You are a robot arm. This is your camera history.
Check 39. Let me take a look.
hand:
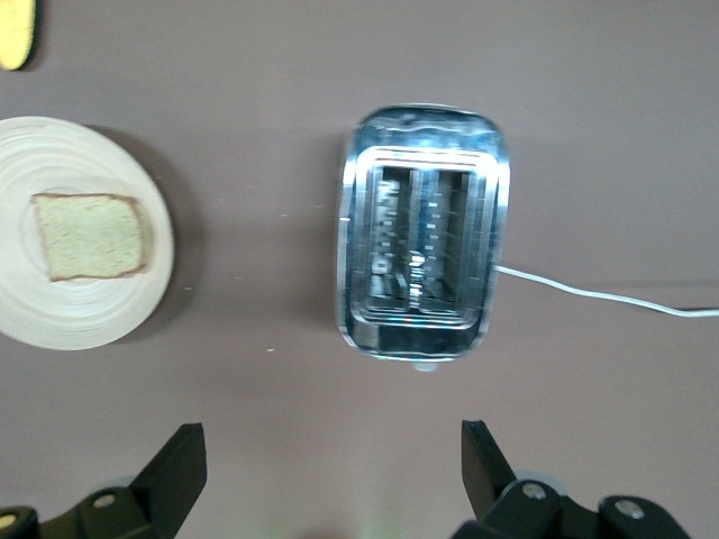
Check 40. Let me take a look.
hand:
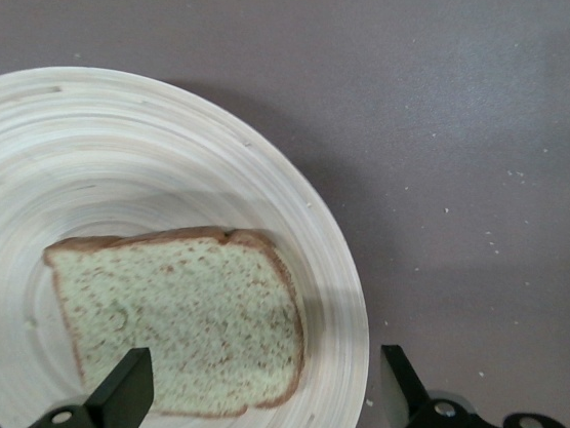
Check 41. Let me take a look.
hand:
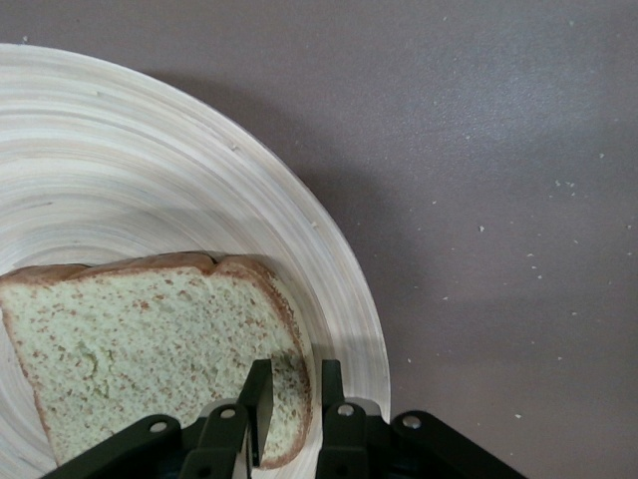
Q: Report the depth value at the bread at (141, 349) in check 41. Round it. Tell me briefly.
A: Roughly 17 cm from the viewpoint.
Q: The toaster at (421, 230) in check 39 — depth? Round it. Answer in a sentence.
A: That's 42 cm.
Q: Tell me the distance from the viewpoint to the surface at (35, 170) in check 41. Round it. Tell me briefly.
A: Roughly 16 cm.
